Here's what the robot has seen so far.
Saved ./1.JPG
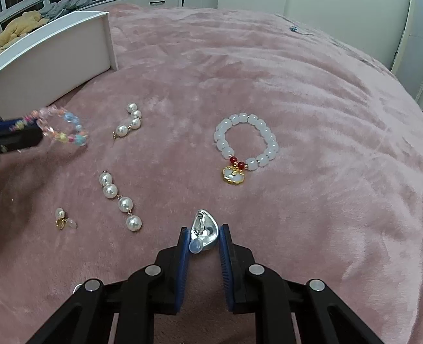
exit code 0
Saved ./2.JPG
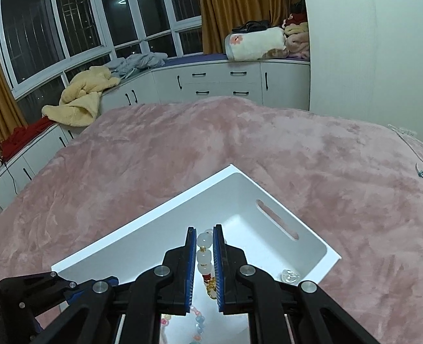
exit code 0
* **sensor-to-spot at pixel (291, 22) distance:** 42.3 in
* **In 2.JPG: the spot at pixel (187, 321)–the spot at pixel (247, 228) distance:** 6.8 in
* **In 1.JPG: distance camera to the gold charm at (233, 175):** 6.2 in
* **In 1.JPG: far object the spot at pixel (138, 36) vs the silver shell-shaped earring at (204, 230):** the spot at pixel (138, 36)
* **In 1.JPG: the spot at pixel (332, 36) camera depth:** 18.1 in
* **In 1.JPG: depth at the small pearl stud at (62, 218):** 5.1 in
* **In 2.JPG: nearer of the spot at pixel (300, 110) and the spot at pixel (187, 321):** the spot at pixel (187, 321)
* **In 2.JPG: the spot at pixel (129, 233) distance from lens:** 8.3 in
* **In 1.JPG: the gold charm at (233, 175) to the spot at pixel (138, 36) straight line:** 15.3 in
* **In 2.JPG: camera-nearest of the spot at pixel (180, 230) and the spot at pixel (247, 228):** the spot at pixel (180, 230)
